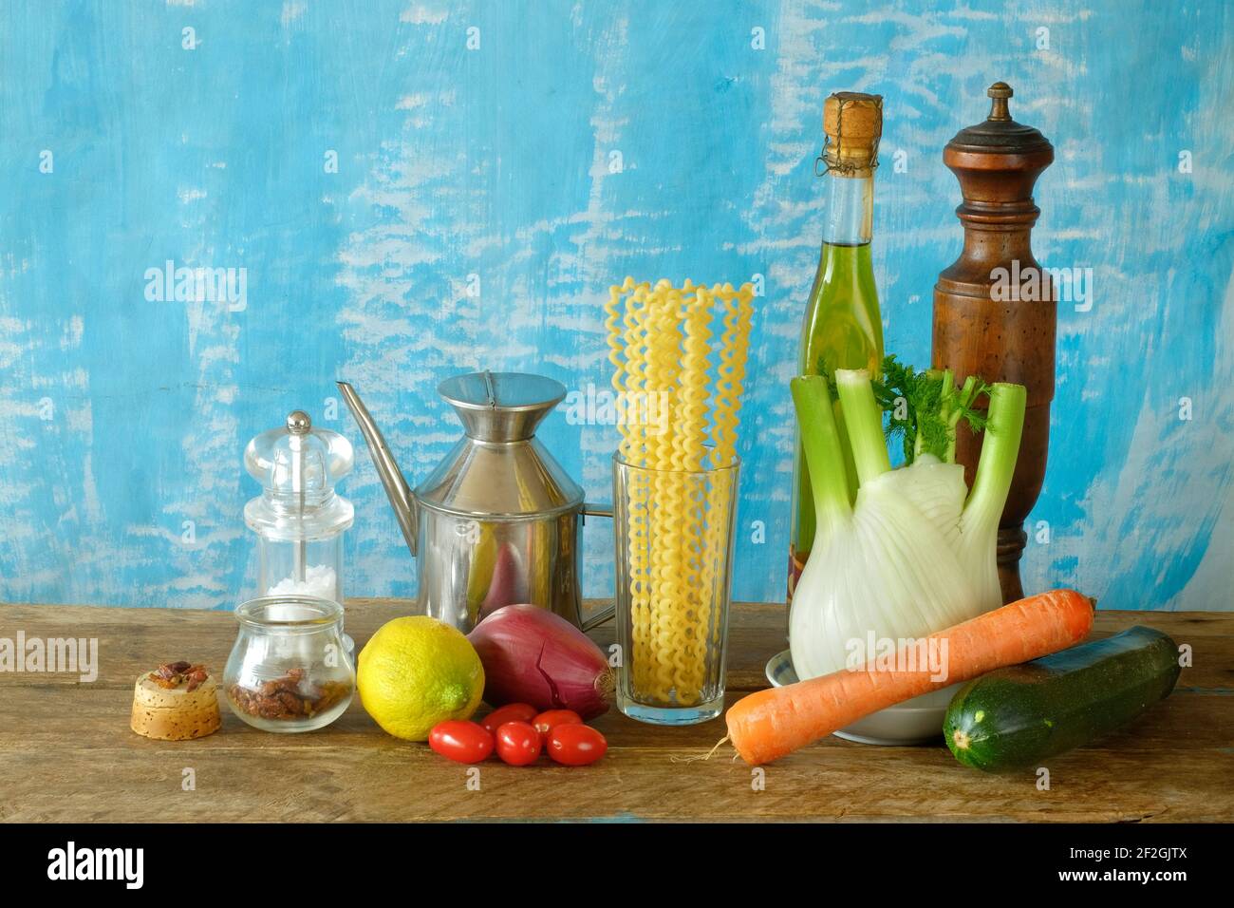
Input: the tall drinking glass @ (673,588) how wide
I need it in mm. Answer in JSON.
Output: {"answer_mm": 65}
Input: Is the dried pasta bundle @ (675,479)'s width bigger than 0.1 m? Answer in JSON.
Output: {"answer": false}
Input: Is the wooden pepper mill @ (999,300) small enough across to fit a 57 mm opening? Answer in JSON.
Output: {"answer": false}
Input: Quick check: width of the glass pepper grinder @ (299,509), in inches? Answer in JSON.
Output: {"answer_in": 2.6}
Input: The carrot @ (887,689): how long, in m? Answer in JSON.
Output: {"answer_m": 0.217}
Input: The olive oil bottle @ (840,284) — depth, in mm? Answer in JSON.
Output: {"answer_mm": 1289}
